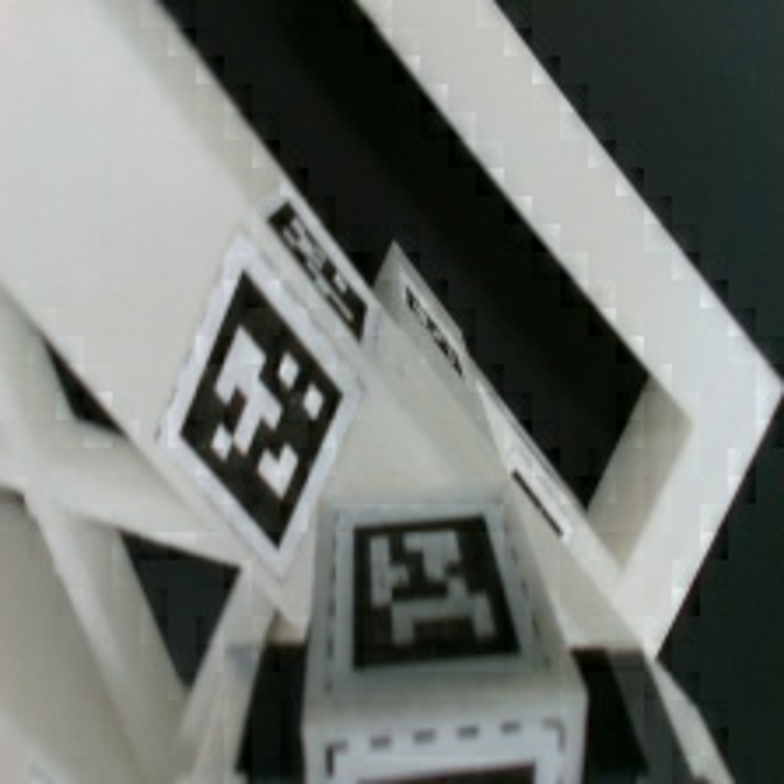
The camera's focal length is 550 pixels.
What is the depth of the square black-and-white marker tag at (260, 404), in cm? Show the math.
Actual size ≈ 2.8 cm
Endpoints: (182, 374), (341, 436)
Size in the image = √((341 - 182)² + (436 - 374)²) = 171 px
Depth = focal length · actual size / size in the image = 550 · 2.8 / 171 = 9.0 cm
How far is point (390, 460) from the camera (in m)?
0.097
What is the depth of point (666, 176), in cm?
18.7
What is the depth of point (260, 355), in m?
0.093
